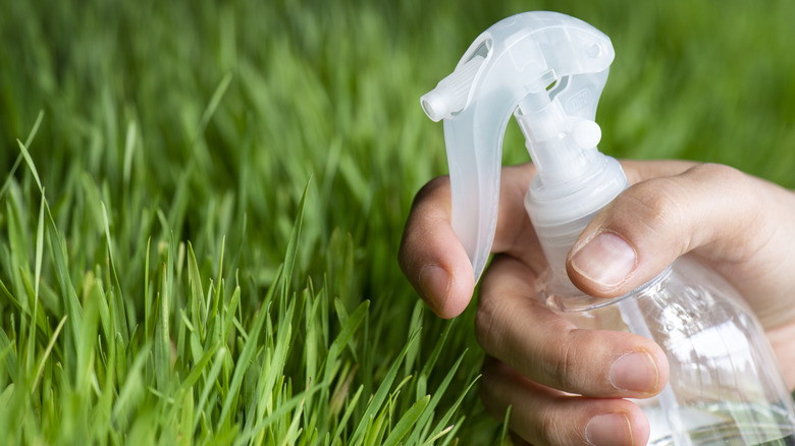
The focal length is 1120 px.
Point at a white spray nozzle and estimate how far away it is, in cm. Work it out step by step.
Location: (543, 111)
Endpoints: (478, 278), (551, 13)
Apparent span = sqrt((551 - 478)^2 + (278 - 13)^2) = 275 px
True span: about 6.5 cm
Distance from the camera = focal length * true span / apparent span = 1120 * 6.5 / 275 = 26.5 cm
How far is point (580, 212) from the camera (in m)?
0.270
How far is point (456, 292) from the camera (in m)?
0.281
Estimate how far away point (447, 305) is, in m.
0.283
